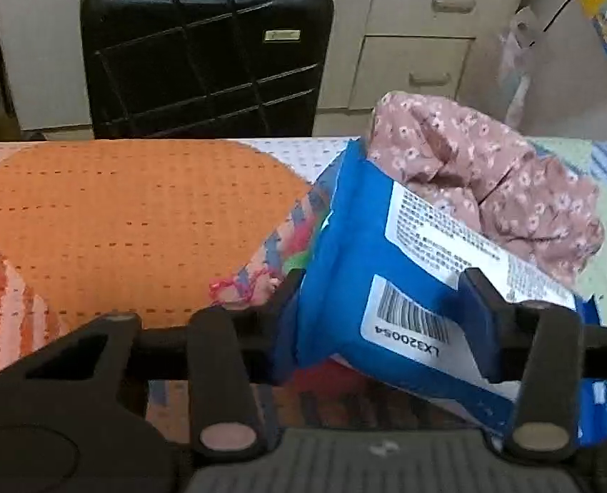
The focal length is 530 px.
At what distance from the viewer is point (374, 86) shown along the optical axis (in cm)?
107.0

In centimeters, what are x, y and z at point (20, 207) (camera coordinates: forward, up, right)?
(20.4, 1.2, -12.1)

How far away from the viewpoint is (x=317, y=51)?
69.2 centimetres

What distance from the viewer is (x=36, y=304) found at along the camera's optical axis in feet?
0.59

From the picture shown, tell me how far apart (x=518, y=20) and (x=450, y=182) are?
93.1cm

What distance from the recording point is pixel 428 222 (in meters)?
0.17

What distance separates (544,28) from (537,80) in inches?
4.30

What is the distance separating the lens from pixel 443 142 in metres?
0.20

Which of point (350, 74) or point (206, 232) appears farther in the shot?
point (350, 74)

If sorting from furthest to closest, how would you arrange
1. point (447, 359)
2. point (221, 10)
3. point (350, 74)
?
point (350, 74) > point (221, 10) > point (447, 359)

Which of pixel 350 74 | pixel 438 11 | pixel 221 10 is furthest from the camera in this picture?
pixel 350 74

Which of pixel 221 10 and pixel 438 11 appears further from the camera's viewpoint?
pixel 438 11

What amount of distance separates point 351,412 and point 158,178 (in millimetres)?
128

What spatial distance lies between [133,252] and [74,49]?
0.79 metres

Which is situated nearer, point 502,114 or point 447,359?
point 447,359

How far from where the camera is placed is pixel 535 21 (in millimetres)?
934

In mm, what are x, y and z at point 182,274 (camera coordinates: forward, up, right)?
(199, -11, -46)

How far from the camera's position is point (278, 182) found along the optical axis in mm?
235

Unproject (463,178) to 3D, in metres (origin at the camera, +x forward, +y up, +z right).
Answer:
(0.204, 0.027, 0.063)

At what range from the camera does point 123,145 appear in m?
0.24

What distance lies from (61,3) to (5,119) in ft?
1.02

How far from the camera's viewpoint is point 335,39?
950 mm

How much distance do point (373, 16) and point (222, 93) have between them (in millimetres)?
390
